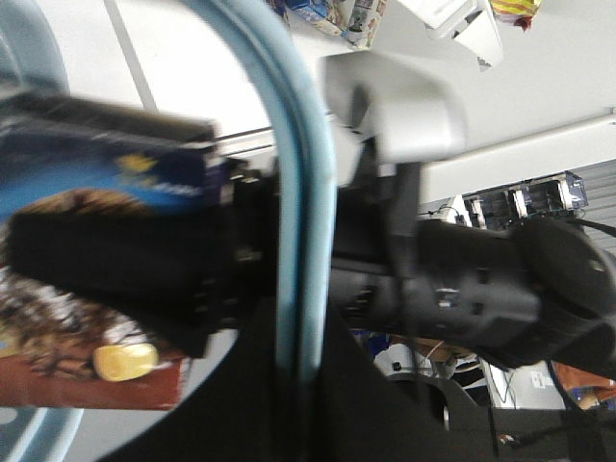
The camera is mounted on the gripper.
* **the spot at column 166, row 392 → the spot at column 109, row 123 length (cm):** 10.0
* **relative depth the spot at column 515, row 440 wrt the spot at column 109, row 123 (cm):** 22.5
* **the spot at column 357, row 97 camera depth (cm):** 17.0
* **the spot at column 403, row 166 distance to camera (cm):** 18.1
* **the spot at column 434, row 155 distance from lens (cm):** 16.9
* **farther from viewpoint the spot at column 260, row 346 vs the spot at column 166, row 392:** spot at column 166, row 392
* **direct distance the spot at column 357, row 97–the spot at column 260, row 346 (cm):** 10.7
